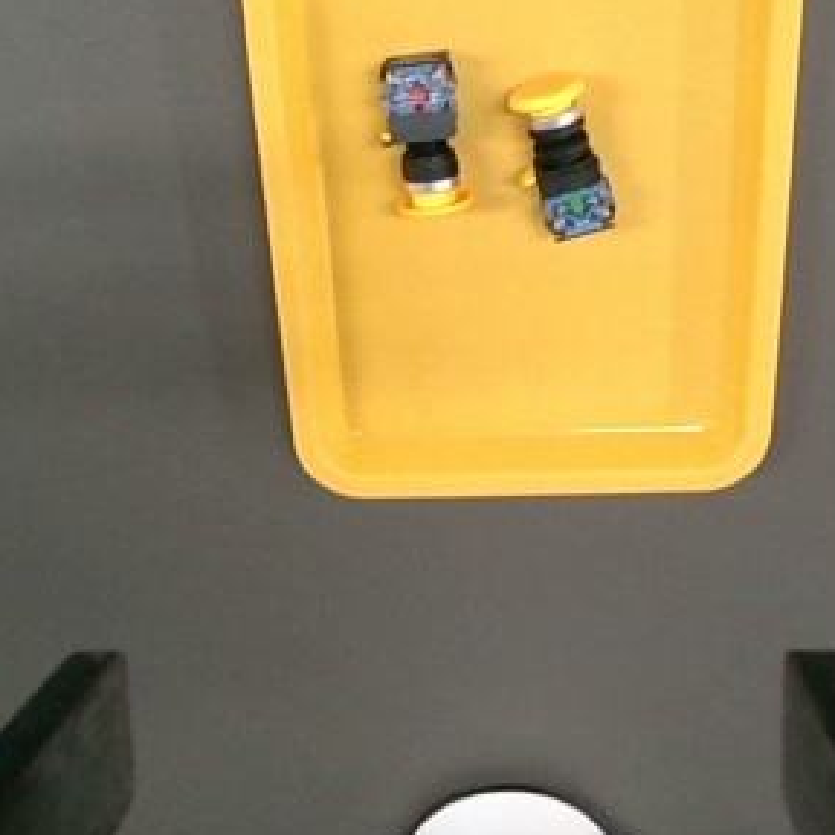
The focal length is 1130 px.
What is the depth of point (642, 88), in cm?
57.5
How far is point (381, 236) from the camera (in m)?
0.607
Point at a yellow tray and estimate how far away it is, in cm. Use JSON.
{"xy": [474, 352], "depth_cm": 63.4}
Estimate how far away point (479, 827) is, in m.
0.739
